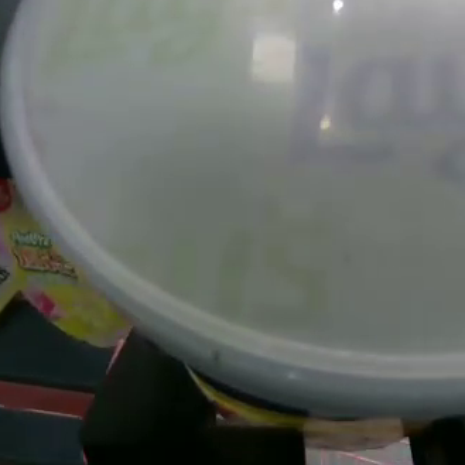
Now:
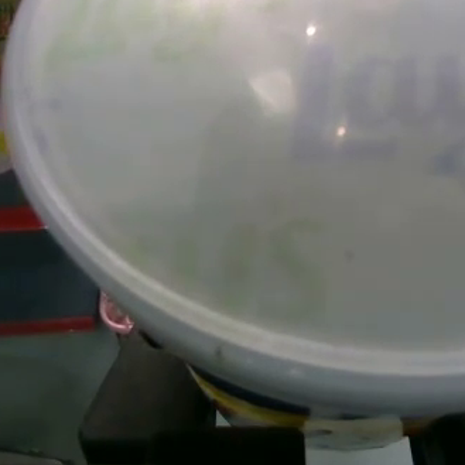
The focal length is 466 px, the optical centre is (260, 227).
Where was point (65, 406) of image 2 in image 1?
out of view
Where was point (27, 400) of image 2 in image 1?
out of view
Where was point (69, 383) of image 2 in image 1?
out of view
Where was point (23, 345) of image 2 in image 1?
out of view
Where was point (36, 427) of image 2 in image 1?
out of view
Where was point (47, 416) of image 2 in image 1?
out of view
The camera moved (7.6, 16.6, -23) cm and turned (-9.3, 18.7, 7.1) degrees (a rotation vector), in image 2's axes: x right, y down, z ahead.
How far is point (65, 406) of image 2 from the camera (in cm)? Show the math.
Same point in image 1: out of view, so can't triangulate
Depth ≈ 104.5 cm
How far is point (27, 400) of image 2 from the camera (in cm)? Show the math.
Same point in image 1: out of view, so can't triangulate
Depth ≈ 103.9 cm
